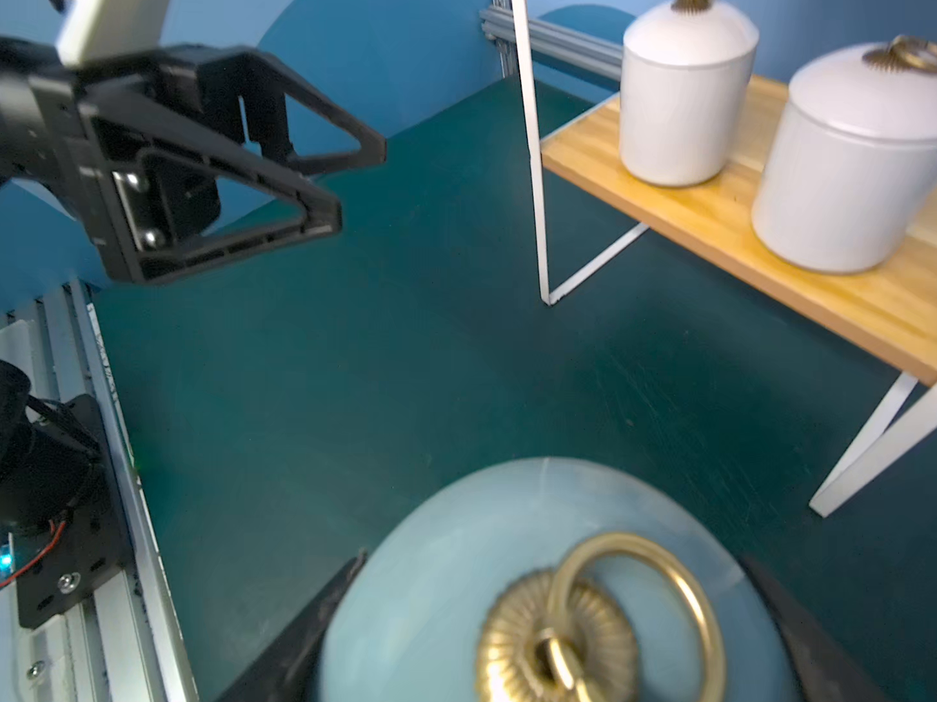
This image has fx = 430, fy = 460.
The width of the white canister @ (883, 111) is 76 mm.
